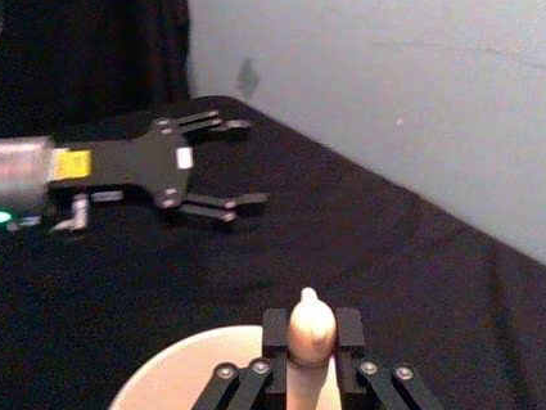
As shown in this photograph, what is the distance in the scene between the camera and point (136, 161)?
0.364 meters

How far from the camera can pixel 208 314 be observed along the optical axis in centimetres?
41.9

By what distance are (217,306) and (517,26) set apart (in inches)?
13.55

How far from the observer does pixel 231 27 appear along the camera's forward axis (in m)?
0.807

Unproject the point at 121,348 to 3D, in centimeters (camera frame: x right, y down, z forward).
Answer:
(-11.2, 10.6, 38.9)

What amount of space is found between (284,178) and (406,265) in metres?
0.208

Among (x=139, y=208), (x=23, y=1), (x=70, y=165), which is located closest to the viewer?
(x=70, y=165)

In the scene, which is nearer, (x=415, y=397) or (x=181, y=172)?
(x=415, y=397)

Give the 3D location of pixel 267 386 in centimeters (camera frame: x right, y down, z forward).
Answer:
(-0.1, 4.6, 13.4)

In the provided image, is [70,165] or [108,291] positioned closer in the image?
[70,165]

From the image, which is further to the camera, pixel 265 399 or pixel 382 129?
pixel 382 129

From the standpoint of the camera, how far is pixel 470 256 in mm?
468

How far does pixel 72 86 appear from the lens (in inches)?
35.82

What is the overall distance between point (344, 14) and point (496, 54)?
0.671 feet

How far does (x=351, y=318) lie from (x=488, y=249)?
368mm

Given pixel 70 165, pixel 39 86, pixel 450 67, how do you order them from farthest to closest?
pixel 39 86, pixel 450 67, pixel 70 165

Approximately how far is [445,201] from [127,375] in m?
0.360

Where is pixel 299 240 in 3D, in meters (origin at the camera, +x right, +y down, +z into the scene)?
(0.027, 0.035, 0.503)

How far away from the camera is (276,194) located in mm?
584

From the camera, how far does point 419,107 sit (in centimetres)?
53.0

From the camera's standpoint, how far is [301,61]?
0.679 metres

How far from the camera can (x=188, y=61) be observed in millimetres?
986

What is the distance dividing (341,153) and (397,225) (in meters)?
0.180
